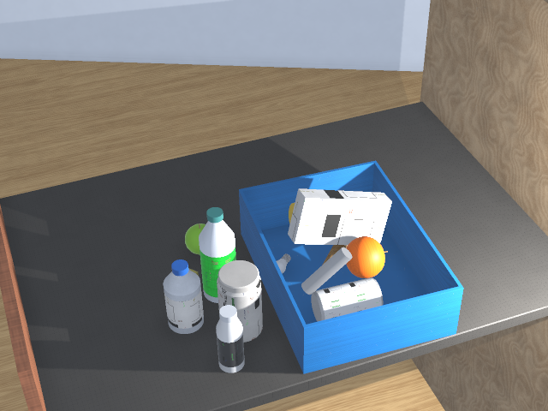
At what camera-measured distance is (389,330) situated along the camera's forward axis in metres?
1.611

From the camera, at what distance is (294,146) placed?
2.145 m

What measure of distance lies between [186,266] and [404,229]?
18.14 inches

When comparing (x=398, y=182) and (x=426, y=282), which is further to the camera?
(x=398, y=182)

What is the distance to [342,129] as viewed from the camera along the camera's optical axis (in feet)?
7.206

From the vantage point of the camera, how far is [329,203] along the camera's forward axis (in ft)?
5.514

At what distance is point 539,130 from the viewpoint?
5.977 feet

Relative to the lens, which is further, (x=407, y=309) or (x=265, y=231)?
(x=265, y=231)

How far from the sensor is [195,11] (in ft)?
13.086

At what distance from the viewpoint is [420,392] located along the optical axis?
8.787 feet

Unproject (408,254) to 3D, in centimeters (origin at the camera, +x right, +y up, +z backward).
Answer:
(26.9, -9.9, -181.4)

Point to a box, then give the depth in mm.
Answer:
(337, 217), 1701 mm

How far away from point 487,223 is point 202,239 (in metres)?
0.637

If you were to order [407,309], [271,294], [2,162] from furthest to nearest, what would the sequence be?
[2,162] > [271,294] > [407,309]

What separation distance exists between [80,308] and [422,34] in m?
2.623

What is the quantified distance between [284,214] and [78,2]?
246.9 cm

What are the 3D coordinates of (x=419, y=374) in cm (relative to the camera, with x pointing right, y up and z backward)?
(44.1, -51.1, -273.1)

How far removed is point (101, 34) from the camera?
4105 millimetres
